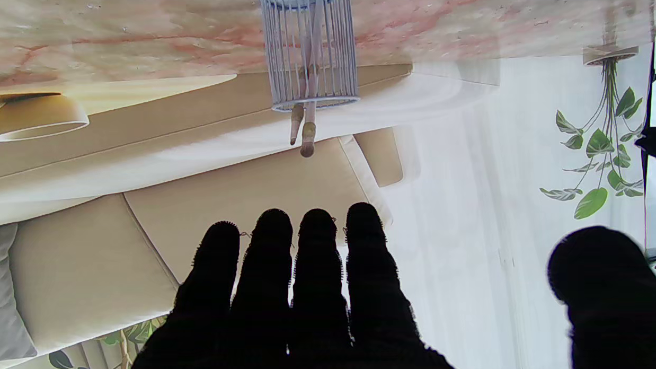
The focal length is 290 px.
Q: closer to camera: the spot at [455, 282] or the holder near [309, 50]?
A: The holder near [309, 50].
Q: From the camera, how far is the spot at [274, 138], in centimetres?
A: 54.5 centimetres.
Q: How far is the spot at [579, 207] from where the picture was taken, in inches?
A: 33.9 inches.
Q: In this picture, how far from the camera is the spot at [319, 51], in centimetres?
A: 25.3 centimetres.
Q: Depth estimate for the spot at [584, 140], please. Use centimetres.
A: 85.9 centimetres.
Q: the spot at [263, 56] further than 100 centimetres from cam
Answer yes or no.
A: No.
